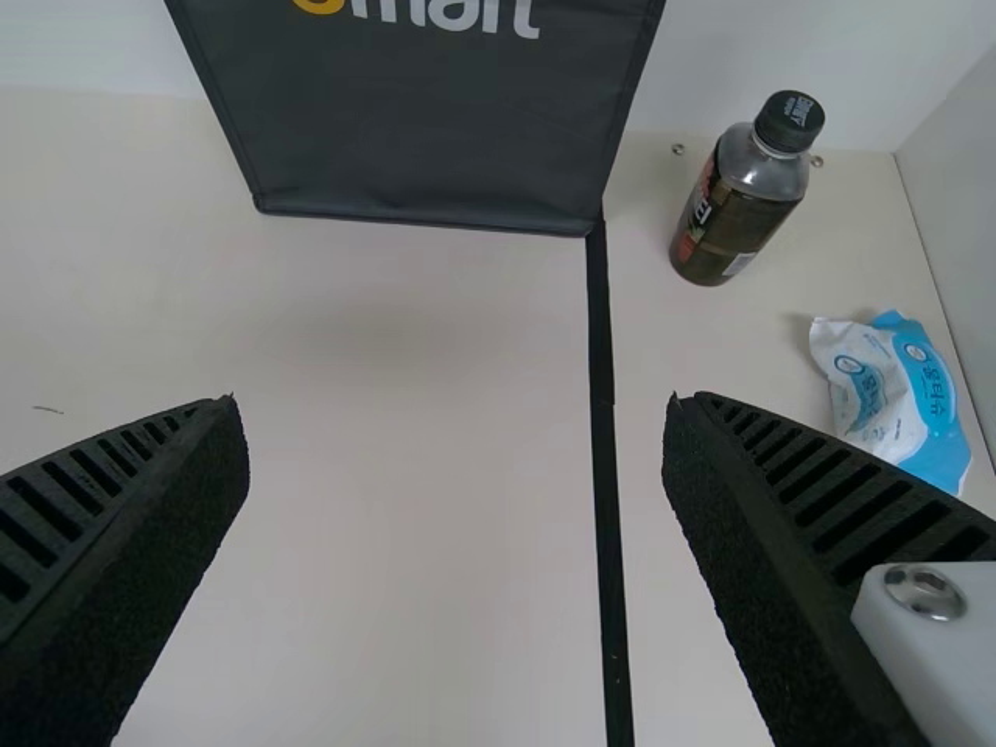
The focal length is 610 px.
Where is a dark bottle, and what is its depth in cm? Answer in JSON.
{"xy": [739, 195], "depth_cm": 42.3}
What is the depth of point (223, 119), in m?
0.43
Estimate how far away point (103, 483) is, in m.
0.09
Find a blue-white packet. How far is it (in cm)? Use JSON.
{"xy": [895, 389], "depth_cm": 42.6}
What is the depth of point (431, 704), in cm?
37.9
